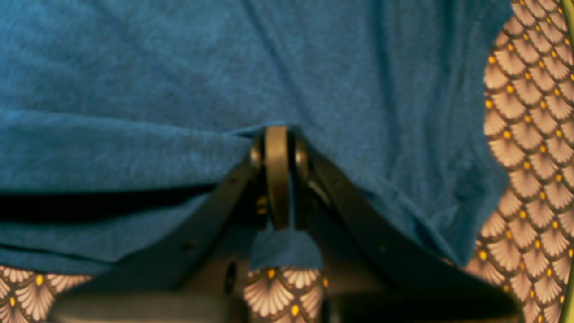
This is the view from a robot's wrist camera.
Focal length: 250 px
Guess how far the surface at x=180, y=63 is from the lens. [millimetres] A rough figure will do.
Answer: That's 163 mm.
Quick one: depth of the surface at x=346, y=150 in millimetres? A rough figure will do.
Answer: Estimated at 172 mm.
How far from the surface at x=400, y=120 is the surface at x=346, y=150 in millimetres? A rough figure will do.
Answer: ~47 mm
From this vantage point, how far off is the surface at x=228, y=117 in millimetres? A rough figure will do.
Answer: I'd estimate 164 mm.
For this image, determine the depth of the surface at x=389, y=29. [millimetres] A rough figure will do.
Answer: It's about 185 mm away.
